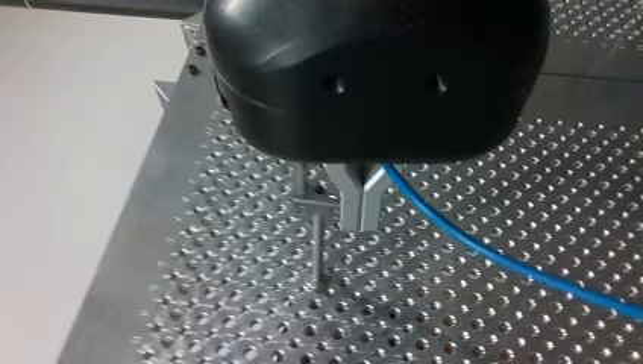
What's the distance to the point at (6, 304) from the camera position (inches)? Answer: The point at (6, 304) sits about 13.5 in away.
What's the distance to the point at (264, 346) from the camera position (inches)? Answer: The point at (264, 346) sits about 12.9 in away.
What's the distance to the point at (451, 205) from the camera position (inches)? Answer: The point at (451, 205) sits about 15.5 in away.
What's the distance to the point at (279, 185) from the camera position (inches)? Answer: The point at (279, 185) sits about 15.9 in away.
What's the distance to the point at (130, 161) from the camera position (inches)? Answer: The point at (130, 161) sits about 16.5 in away.
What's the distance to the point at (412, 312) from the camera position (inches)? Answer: The point at (412, 312) sits about 13.5 in away.
